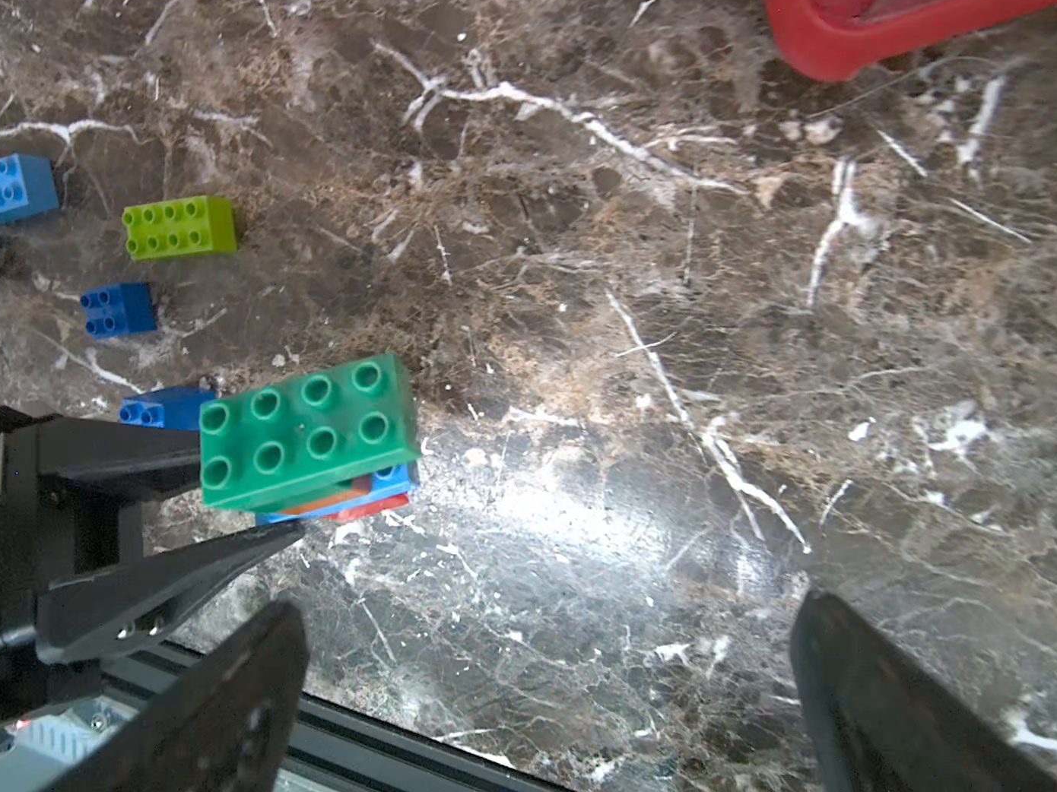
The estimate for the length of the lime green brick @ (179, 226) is 7.0cm.
